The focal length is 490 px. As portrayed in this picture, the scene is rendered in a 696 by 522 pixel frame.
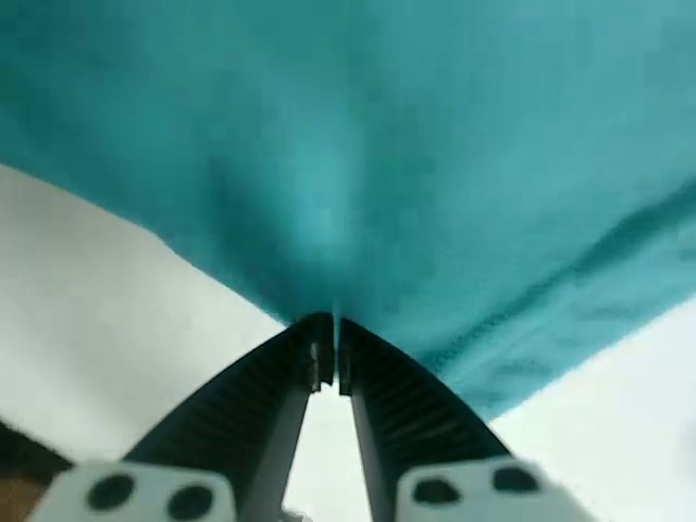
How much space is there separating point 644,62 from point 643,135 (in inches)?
0.71

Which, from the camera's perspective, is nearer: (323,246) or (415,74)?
(415,74)

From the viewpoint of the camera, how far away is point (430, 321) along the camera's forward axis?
15.9 cm

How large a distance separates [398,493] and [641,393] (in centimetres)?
13.1

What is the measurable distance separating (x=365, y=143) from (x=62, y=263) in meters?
0.114

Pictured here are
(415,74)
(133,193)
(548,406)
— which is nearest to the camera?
(415,74)

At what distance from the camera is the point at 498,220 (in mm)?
139

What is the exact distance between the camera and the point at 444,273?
14.9 cm

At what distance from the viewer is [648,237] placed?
0.135 m

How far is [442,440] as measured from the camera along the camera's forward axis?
0.087 m

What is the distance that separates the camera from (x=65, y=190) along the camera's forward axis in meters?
0.152

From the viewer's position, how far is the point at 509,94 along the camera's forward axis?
4.83 inches

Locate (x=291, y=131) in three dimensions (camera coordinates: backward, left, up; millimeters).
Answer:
(-131, 18, 35)

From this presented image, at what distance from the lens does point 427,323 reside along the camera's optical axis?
159mm

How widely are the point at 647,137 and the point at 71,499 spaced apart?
0.464 ft

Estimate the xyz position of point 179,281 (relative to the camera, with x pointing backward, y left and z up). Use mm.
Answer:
(-166, 60, -7)

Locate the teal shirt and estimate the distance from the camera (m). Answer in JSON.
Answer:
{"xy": [359, 131], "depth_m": 0.129}

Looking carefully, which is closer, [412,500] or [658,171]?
[412,500]
